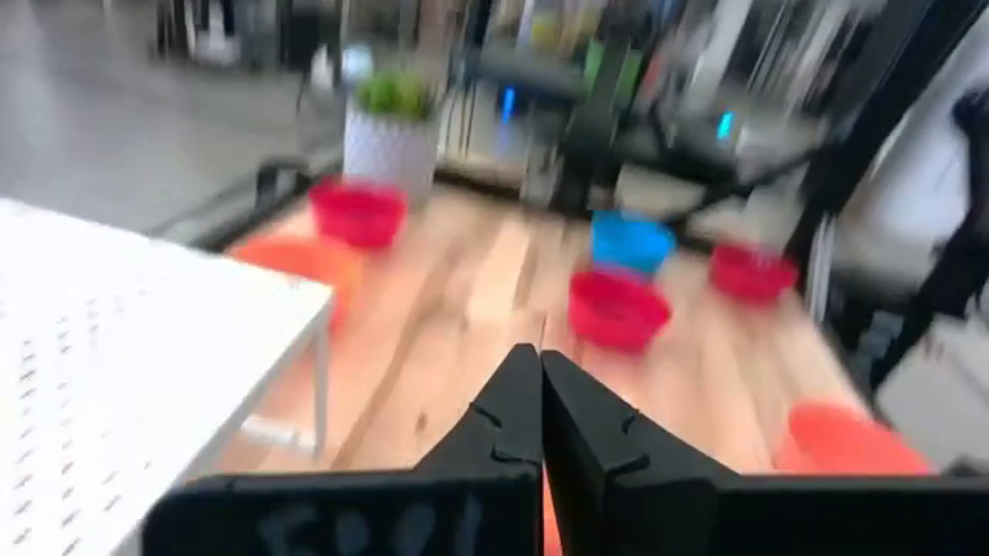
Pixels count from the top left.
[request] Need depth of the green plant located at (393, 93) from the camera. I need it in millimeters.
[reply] around 688 millimeters
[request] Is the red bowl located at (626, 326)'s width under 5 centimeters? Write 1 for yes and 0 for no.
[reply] 0
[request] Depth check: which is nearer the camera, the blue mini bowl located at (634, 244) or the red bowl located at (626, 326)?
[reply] the red bowl
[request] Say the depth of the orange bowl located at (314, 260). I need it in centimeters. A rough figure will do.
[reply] around 48 centimeters
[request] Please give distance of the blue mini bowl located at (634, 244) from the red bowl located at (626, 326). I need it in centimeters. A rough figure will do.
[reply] around 20 centimeters
